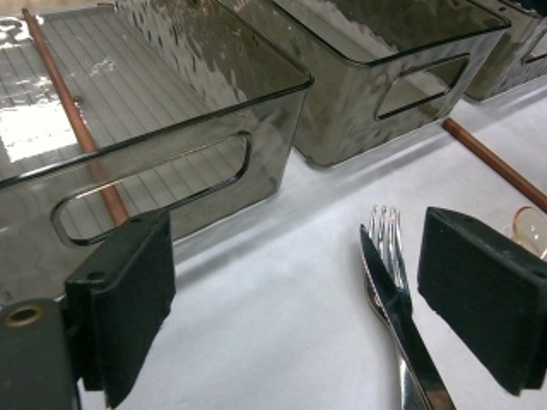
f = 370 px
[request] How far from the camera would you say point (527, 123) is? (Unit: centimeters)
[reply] 32 centimeters.
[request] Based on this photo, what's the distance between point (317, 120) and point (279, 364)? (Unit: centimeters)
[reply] 13 centimeters.
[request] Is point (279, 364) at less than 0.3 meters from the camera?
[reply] Yes.
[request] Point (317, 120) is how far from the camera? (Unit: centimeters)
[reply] 22 centimeters.
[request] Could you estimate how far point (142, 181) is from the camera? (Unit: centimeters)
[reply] 21 centimeters.
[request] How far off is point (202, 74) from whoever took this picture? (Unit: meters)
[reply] 0.25 meters.
